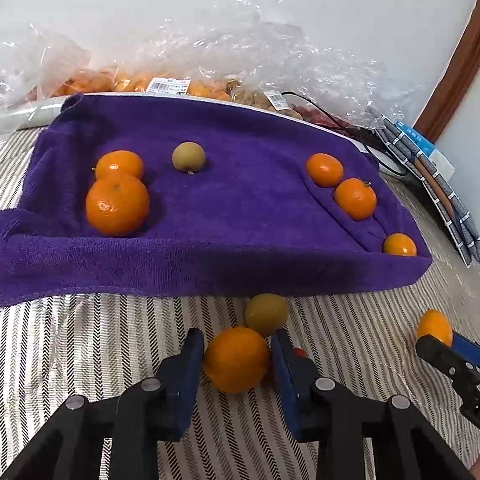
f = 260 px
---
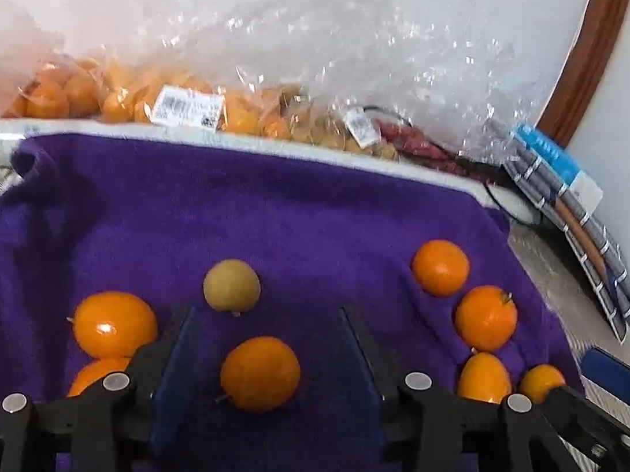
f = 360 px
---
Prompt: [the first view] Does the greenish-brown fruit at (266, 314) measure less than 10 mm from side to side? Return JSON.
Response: {"estimate": false}

